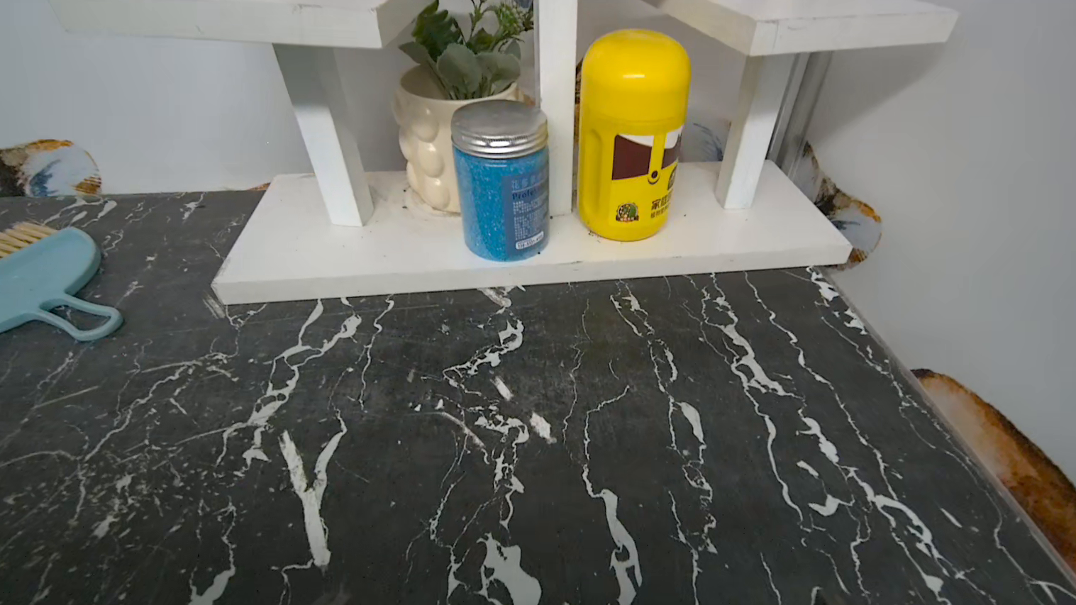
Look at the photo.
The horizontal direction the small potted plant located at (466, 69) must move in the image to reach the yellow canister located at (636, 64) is right.
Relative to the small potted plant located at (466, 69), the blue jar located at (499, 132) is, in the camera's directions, 3.0cm right, 5.6cm down and 3.8cm back.
